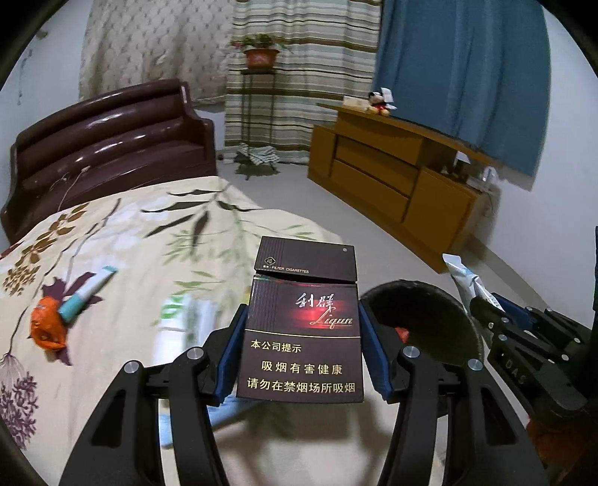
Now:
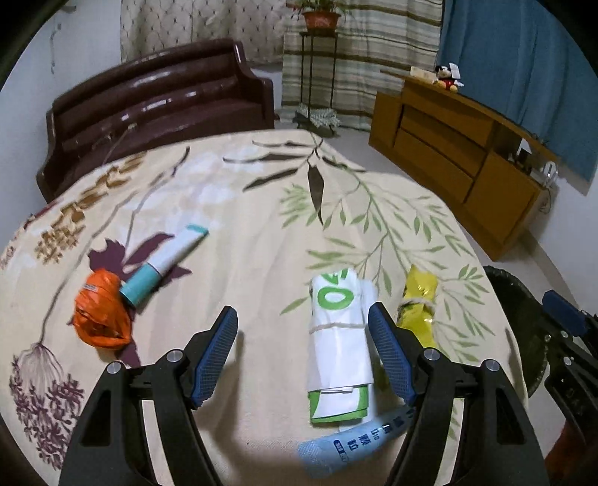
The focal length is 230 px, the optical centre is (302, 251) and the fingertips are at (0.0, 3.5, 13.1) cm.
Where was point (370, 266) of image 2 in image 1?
[221, 290]
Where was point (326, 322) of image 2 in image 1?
[160, 326]
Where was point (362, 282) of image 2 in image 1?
[198, 302]
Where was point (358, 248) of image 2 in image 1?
[216, 277]
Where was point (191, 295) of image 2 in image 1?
[101, 315]
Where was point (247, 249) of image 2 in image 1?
[138, 282]
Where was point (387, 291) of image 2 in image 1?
[230, 309]
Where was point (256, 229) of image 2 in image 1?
[146, 267]
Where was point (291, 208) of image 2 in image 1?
[174, 249]
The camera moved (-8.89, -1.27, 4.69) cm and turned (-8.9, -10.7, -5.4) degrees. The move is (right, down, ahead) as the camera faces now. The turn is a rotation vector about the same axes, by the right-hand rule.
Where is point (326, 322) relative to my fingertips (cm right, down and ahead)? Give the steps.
In image 1: (160, 326)
Lens distortion: too large to triangulate
Depth ~ 11.1 cm
Right of the camera = (x - centre x) * depth / focal length = (326 - 302) * 11.1 / 230 = 1.2 cm
Down from the camera = (y - centre y) * depth / focal length = (322 - 251) * 11.1 / 230 = 3.4 cm
Offset = (right, down, depth) - fingertips = (1.2, 3.4, 11.1) - (0.0, 3.5, 13.1) = (1.2, -0.1, -2.0) cm
Between the fingers? yes
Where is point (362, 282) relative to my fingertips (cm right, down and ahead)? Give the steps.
In image 1: (198, 302)
Lens distortion: too large to triangulate
Depth ~ 14.3 cm
Right of the camera = (x - centre x) * depth / focal length = (362 - 302) * 14.3 / 230 = 3.7 cm
Down from the camera = (y - centre y) * depth / focal length = (282 - 251) * 14.3 / 230 = 1.9 cm
Offset = (right, down, depth) - fingertips = (3.7, 1.9, 14.3) - (0.0, 3.5, 13.1) = (3.7, -1.6, 1.2) cm
Between the fingers? no
